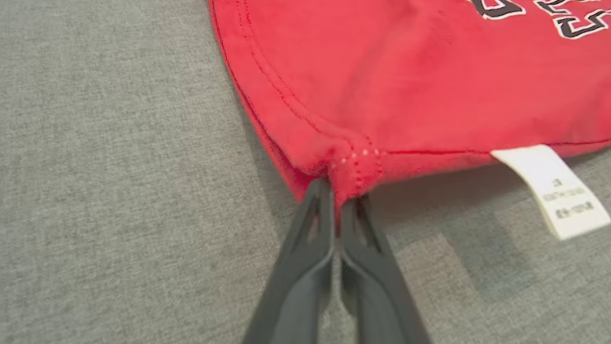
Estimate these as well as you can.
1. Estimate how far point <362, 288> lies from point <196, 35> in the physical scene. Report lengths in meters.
I'd say 0.165 m.
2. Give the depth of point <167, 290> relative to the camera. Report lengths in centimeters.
I'd estimate 11.8 cm.
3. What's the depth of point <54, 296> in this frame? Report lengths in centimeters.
About 11.3 cm from the camera.
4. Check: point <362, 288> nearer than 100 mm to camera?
yes
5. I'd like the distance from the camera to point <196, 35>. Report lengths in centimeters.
Its depth is about 19.7 cm.
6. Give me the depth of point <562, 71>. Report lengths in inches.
Approximately 7.6 in.
